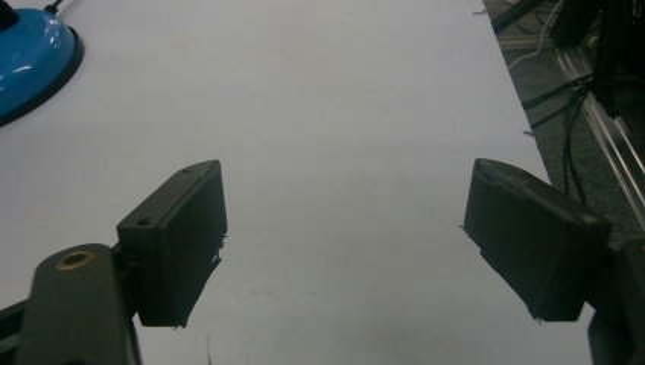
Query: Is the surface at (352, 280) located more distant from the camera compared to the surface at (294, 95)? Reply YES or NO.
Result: NO.
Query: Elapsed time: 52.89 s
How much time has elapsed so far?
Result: The elapsed time is 52.89 seconds.
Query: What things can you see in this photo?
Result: I can see two dark gripper fingers, a pale tabletop, part of a shiny blue object with a black rim, and some cables and a metal rail beyond the table's edge.
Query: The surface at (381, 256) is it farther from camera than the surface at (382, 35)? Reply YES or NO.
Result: NO.
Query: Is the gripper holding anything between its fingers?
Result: No, it's empty.
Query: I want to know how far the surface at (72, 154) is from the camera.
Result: 22 cm.
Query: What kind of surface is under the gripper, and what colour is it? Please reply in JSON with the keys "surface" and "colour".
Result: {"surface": "flat tabletop", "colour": "white or pale grey"}
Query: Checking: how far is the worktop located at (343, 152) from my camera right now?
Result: 20 cm.
